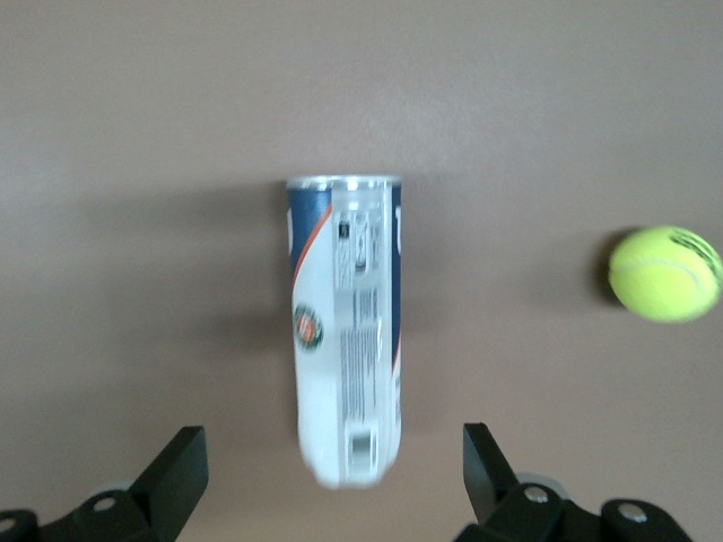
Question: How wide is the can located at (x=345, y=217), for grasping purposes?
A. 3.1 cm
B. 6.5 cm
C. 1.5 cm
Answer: B

